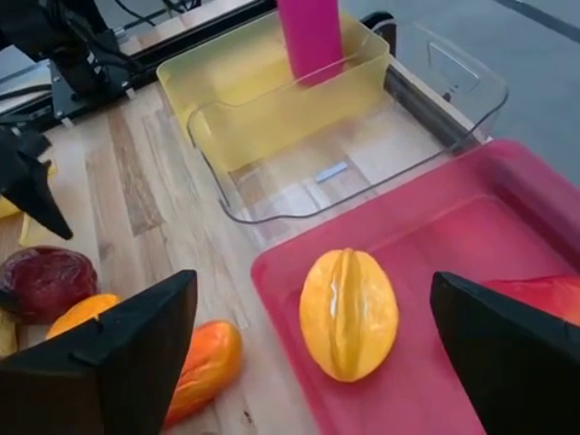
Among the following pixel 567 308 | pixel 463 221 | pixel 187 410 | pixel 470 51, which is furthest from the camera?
pixel 470 51

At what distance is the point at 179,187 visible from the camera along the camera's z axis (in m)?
0.478

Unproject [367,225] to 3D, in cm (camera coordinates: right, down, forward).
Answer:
(7.0, 0.7, 35.5)

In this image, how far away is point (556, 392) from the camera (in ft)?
0.214

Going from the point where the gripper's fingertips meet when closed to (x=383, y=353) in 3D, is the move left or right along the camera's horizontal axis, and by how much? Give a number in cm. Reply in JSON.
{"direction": "right", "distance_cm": 6.1}

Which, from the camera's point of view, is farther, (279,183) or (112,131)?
(112,131)

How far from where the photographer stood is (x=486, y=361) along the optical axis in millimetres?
83

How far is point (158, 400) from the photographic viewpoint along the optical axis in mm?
81

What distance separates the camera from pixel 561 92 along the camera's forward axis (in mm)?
1591

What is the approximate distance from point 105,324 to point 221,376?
0.255 metres

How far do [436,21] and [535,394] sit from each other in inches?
91.80

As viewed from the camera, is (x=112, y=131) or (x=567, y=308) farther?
(x=112, y=131)

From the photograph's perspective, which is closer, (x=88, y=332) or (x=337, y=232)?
(x=88, y=332)

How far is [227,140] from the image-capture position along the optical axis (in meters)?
0.438

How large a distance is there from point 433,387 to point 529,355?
26.4 centimetres

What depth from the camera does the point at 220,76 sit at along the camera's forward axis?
56.7 cm

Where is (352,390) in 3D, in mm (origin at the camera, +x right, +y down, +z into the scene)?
(49, 138, 311)

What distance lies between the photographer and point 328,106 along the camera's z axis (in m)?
0.469

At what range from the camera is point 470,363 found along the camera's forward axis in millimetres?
88

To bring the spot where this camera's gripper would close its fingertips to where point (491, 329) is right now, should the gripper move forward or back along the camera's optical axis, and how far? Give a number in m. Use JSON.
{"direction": "back", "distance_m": 0.028}

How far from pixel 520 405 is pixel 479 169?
332 mm

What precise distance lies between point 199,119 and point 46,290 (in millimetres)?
222

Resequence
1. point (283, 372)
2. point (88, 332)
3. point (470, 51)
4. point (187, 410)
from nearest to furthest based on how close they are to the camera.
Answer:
point (88, 332) < point (187, 410) < point (283, 372) < point (470, 51)

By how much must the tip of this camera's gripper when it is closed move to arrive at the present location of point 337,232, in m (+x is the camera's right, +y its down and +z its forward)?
(0.034, -0.006, 0.231)

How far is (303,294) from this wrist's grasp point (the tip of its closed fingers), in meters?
0.207

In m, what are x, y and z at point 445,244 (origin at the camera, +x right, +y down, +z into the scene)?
(0.144, 0.025, 0.368)

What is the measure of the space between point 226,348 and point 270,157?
0.812 ft
